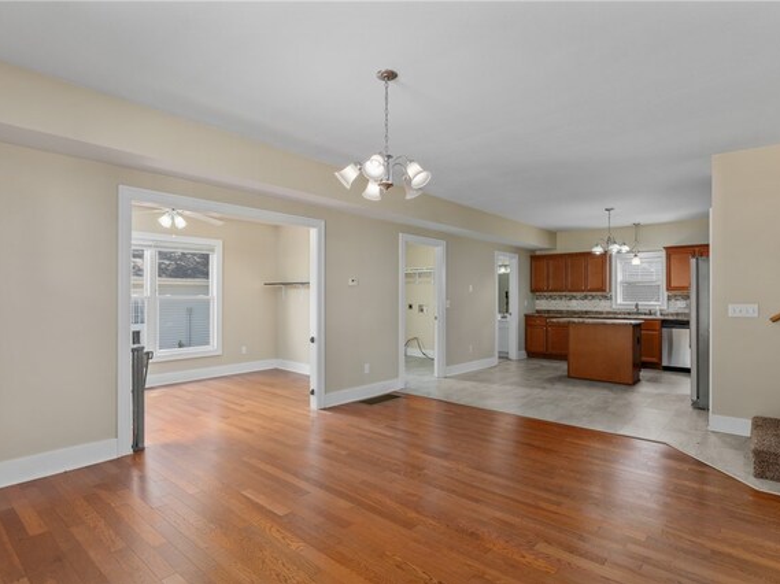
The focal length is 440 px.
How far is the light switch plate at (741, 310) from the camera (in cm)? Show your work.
Opposite edges: (727, 310), (758, 310)
Real span ~ 28.6 cm
Apparent span = 758 - 727 = 31 px
Depth = focal length * real span / apparent span = 440 * 28.6 / 31 = 405.9 cm
